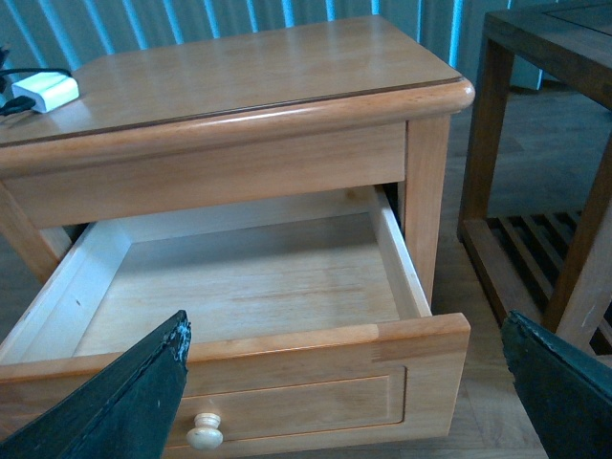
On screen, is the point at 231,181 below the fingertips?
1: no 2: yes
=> 1
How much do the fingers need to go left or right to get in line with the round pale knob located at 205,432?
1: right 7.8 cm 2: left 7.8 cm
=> 2
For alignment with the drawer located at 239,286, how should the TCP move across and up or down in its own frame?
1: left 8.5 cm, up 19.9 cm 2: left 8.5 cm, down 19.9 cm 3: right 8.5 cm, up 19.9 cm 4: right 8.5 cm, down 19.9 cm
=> 2
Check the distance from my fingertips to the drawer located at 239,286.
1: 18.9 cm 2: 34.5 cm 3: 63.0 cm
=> 2
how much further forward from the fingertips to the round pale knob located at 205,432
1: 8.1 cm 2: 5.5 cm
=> 1
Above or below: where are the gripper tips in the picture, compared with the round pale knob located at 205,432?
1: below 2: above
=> 2
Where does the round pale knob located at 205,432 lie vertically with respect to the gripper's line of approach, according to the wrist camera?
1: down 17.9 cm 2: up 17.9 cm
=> 1
